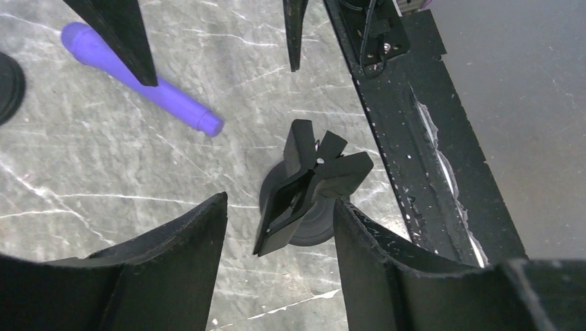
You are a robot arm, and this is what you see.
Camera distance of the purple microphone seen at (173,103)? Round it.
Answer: 36cm
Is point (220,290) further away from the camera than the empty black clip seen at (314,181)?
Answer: Yep
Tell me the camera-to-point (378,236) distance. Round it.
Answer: 9cm
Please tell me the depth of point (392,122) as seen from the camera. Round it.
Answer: 38cm
